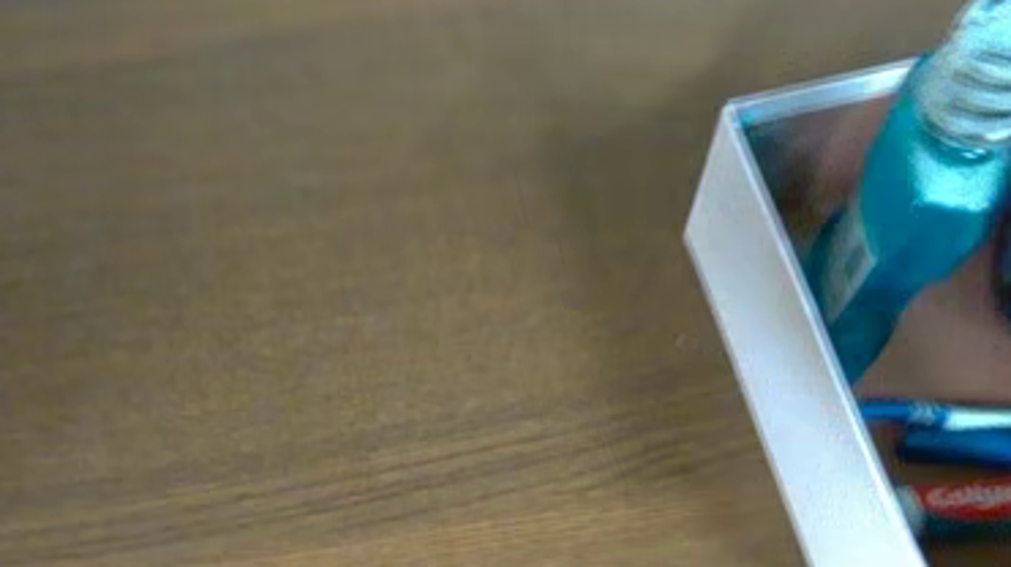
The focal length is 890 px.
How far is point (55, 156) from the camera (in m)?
0.443
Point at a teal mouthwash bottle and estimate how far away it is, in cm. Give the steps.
Location: (892, 243)
Opposite edges: (875, 142), (996, 211)
Span in the image = √((996 - 875)² + (211 - 142)²) = 139 px
True span ≈ 4.3 cm
Distance = focal length · true span / span in the image = 890 · 4.3 / 139 = 27.5 cm
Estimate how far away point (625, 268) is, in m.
0.411
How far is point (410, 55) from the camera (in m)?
0.462
